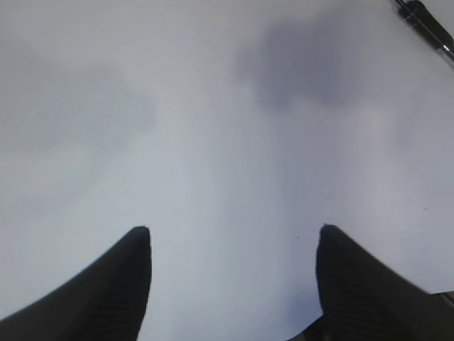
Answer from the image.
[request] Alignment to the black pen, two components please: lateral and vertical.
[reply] Right 137 mm, up 80 mm.
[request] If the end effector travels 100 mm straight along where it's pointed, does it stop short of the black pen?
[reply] Yes.
